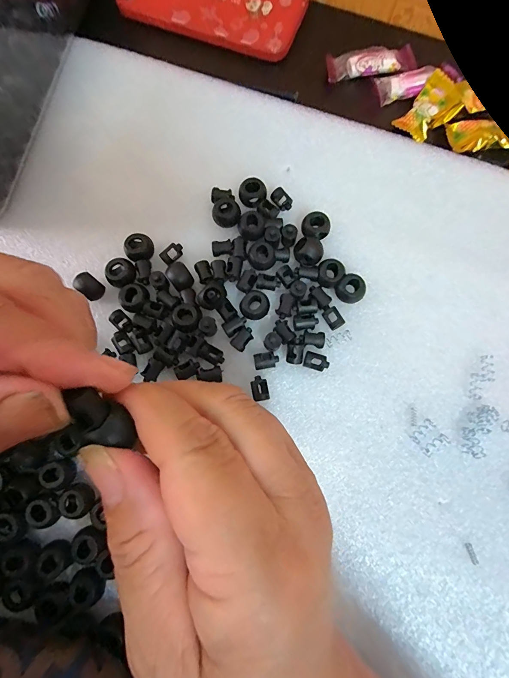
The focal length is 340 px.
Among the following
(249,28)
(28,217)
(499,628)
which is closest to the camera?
(499,628)

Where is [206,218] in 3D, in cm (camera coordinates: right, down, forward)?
(-3.2, -8.0, 22.7)

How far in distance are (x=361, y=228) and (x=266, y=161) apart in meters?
0.080

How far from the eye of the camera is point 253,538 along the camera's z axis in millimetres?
85

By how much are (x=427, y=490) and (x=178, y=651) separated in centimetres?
16.0

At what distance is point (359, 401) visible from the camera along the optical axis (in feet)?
0.676

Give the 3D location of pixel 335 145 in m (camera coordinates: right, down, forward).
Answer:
(0.057, -0.136, 0.240)

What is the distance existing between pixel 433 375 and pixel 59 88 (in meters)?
0.323

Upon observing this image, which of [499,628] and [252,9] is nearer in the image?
[499,628]

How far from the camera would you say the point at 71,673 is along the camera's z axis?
0.154m

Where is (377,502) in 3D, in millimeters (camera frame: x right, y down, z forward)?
(69, 93, 194)

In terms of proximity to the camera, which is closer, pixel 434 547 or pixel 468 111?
pixel 434 547

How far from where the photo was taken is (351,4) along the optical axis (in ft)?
0.887

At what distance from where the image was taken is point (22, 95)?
0.227 meters

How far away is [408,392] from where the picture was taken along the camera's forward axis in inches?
8.16

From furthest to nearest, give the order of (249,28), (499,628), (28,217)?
1. (249,28)
2. (28,217)
3. (499,628)

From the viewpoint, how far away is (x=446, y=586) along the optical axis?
18.5 cm

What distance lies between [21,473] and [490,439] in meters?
0.261

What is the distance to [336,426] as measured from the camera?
20.4 centimetres

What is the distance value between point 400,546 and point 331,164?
242mm

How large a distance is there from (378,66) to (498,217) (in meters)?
0.141

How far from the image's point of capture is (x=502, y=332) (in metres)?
0.216

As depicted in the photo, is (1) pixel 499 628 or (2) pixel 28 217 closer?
(1) pixel 499 628
